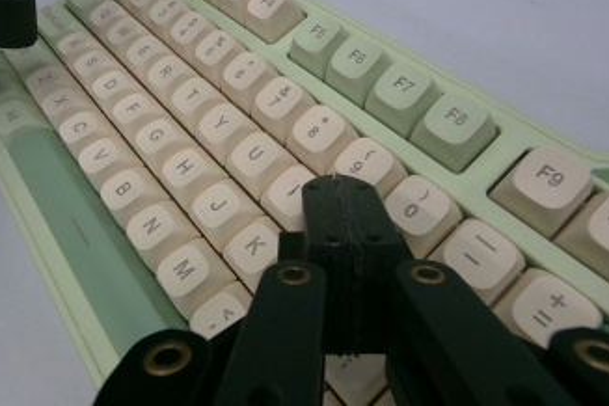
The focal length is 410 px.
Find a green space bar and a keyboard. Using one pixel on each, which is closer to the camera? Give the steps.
Green space bar: at (127, 298), depth: about 11.4 cm
Keyboard: at (200, 92), depth: about 14.5 cm
Comparison: 11.4 < 14.5
Answer: green space bar
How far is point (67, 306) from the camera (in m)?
0.122
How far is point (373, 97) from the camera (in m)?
0.126
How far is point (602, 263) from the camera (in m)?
0.092
